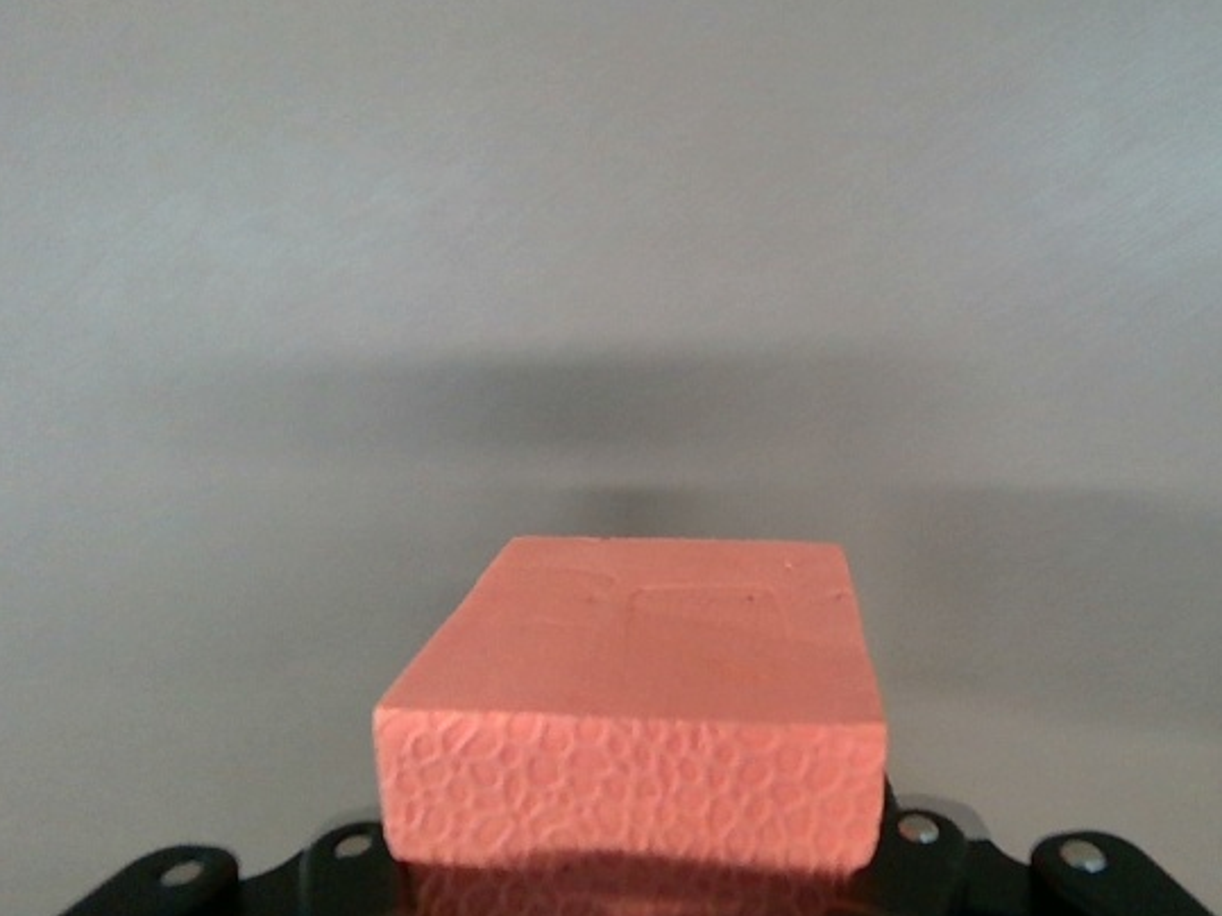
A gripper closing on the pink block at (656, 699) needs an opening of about 6 cm.
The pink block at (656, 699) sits 10 cm from the camera.
